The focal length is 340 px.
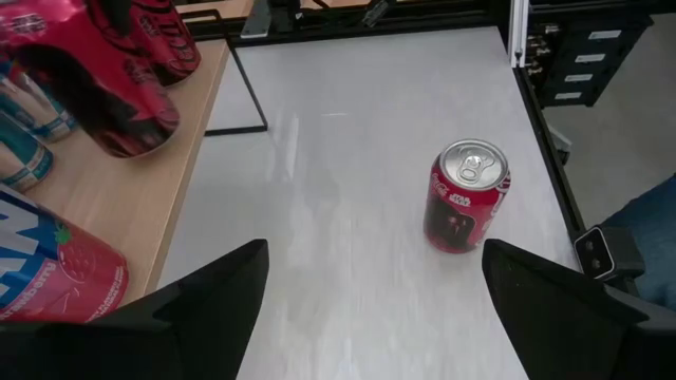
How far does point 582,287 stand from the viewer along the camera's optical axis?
7.1 cm

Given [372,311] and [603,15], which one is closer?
[372,311]

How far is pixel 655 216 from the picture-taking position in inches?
18.16

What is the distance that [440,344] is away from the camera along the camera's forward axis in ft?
1.052

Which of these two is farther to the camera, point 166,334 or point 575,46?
point 575,46

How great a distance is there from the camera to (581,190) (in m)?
1.199

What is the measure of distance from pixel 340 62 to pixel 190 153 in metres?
0.353

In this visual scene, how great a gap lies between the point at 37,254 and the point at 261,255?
131 mm

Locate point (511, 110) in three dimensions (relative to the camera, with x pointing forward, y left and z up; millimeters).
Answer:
(464, -233, 113)

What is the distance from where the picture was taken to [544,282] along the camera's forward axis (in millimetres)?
77

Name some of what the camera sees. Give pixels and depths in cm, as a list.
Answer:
- red cola can [465,195]: 27.5 cm

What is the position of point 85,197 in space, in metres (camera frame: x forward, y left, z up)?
(0.277, 0.210, -0.004)

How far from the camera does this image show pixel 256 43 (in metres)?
0.616

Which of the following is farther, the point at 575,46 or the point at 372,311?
the point at 575,46

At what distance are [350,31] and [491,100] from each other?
0.886 feet

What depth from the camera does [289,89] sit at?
0.541m

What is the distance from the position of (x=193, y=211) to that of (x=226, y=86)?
0.779ft

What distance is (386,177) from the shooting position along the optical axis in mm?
430
